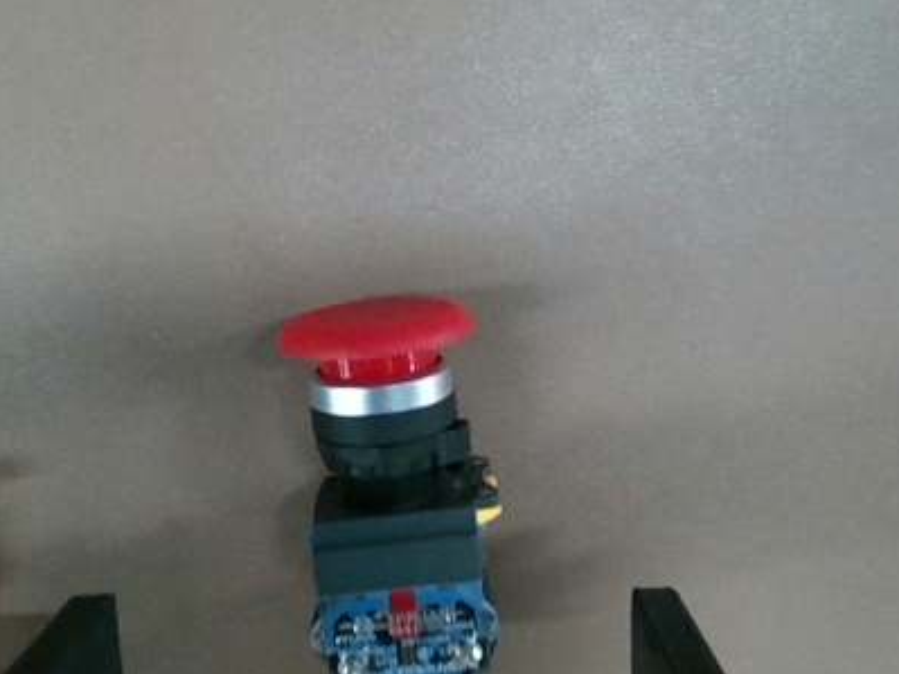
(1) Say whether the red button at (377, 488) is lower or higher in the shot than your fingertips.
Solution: higher
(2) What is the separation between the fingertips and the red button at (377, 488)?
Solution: 2.2 cm
